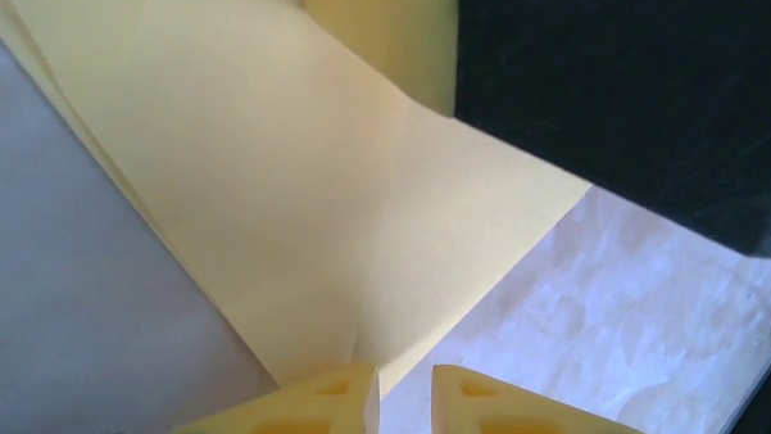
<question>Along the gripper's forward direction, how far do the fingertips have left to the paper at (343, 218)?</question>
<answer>approximately 1.2 centimeters</answer>
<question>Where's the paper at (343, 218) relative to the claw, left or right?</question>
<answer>left</answer>
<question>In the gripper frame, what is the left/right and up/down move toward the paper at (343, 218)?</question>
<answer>1.2 centimeters left, 2.9 centimeters up</answer>
